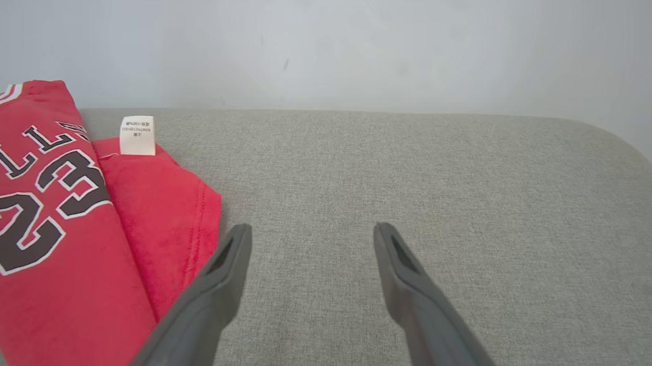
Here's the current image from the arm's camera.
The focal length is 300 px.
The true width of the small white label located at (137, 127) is 25mm.
